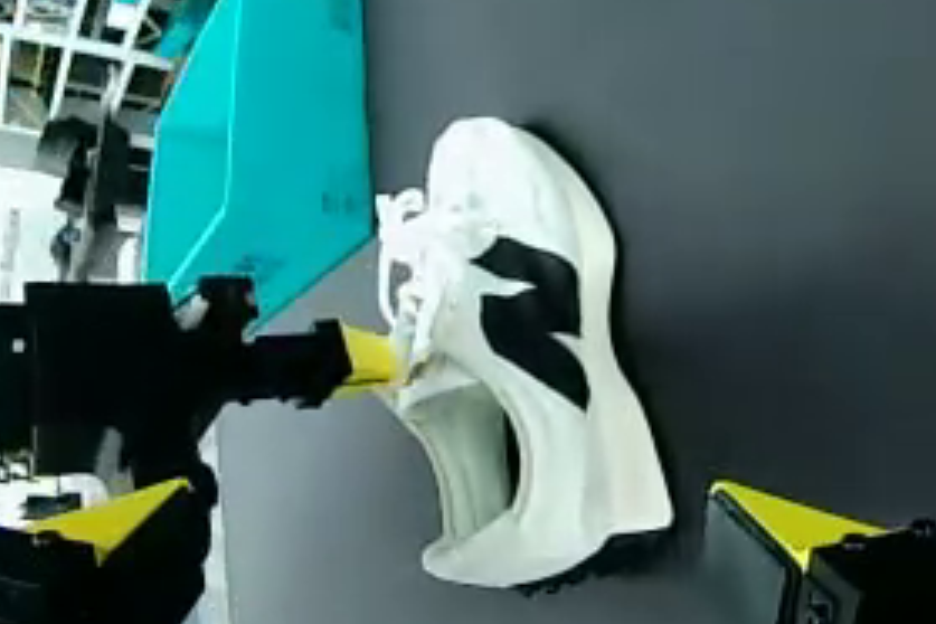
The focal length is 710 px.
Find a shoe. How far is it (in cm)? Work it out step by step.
Pixel: (494, 260)
Endpoints: (410, 372), (610, 329)
Apparent size = sqrt((610 - 410)**2 + (372 - 329)**2) = 205 px
Actual size ~ 10.9 cm
Distance from the camera = focal length * actual size / apparent size = 710 * 10.9 / 205 = 37.8 cm
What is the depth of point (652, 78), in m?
0.387
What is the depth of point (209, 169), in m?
0.960
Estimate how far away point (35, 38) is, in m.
3.536
